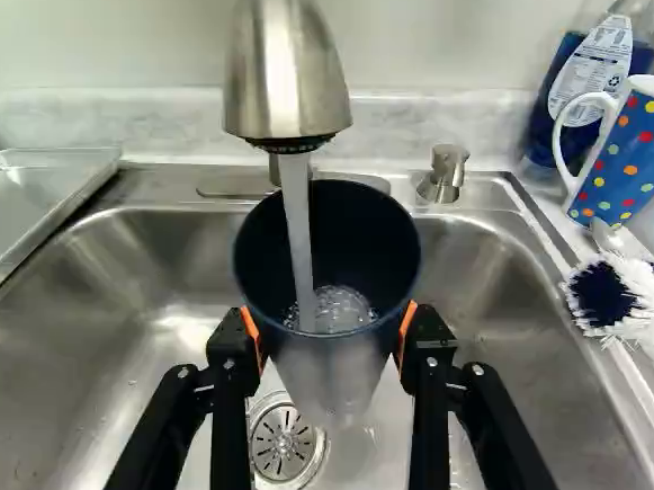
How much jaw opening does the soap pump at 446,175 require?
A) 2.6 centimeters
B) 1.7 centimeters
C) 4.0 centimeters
C
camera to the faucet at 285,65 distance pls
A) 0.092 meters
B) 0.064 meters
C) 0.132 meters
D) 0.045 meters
A
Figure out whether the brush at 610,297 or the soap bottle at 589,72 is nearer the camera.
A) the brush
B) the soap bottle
A
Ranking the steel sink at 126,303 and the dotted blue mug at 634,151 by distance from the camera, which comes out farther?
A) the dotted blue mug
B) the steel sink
B
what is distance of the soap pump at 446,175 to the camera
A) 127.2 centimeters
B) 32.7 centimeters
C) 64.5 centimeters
B
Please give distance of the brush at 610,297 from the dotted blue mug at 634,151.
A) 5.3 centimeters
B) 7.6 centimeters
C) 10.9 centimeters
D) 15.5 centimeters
D
